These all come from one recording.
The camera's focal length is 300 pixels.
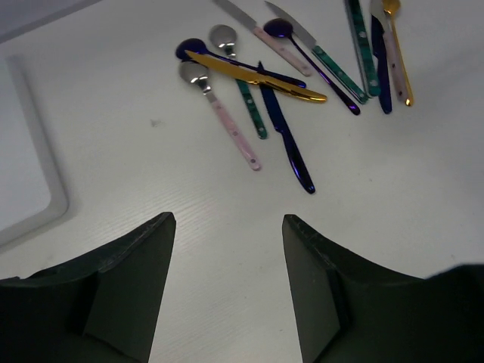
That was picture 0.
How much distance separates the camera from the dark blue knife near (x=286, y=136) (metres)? 0.402 meters
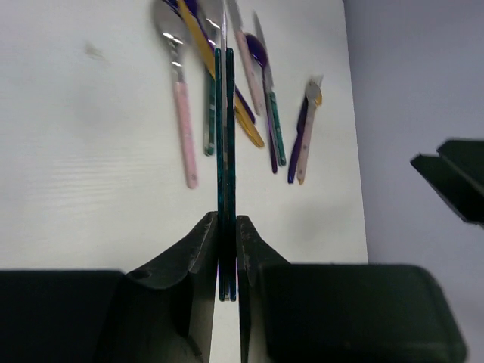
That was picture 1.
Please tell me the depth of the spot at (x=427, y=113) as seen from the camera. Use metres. 0.654 meters
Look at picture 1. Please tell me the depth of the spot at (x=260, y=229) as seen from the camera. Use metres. 0.420 meters
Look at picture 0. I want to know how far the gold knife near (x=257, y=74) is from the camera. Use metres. 0.424 meters
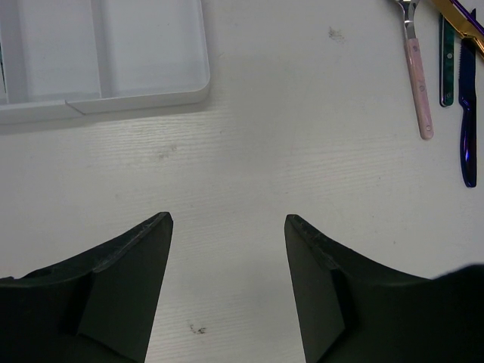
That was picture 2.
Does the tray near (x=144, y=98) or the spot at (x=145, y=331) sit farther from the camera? the tray near (x=144, y=98)
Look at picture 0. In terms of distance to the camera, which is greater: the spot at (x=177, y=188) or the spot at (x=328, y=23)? the spot at (x=328, y=23)
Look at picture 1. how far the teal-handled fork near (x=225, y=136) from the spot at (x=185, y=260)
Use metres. 0.061 meters
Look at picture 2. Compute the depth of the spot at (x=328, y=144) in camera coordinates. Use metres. 0.326 meters
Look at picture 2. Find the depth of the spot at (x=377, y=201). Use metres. 0.330 meters
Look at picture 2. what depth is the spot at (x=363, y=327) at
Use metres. 0.060 meters
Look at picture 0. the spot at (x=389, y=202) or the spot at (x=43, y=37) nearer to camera the spot at (x=389, y=202)
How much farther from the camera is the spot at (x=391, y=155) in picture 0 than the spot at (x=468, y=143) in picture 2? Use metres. 0.053 meters
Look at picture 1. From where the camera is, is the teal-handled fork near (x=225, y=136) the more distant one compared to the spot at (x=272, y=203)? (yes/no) no
